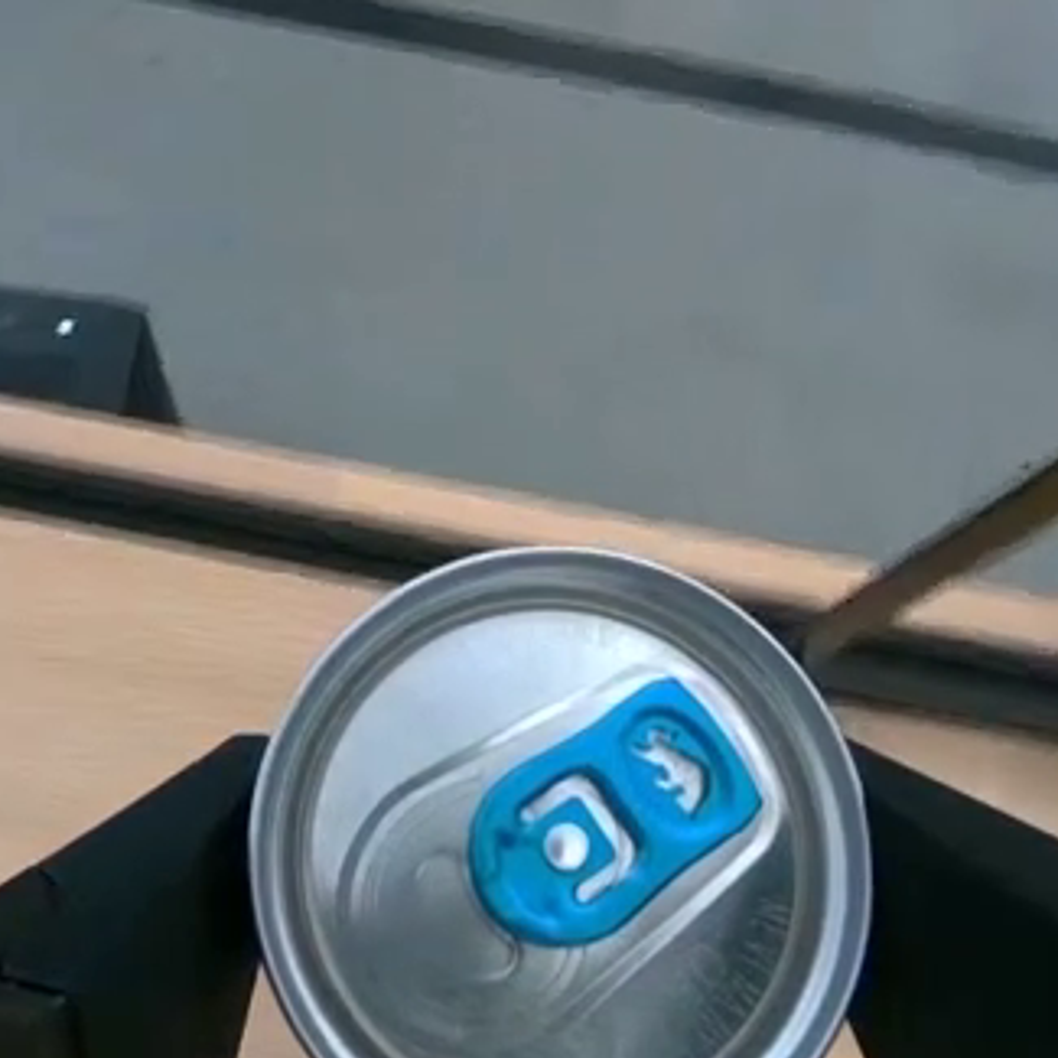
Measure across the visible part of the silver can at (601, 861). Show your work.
Physical span ≈ 5.2 cm
Endpoints: (252, 861), (867, 861)
Span in the image = 867 − 252 = 615 px
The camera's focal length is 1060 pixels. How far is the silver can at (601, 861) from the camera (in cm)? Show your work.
Distance = focal length × physical span / span in the image = 1060 × 5.2 / 615 = 9.0 cm
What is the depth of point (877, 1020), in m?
0.088
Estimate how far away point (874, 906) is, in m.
0.089
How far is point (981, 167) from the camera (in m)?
1.423
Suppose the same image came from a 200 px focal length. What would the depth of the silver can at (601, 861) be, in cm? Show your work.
Distance = focal length × physical span / span in the image = 200 × 5.2 / 615 = 1.7 cm
